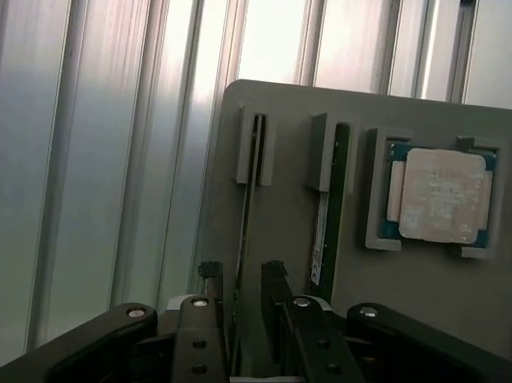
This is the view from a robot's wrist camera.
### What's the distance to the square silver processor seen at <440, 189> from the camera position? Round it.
Approximately 0.18 meters

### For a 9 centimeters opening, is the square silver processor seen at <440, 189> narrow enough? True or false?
True

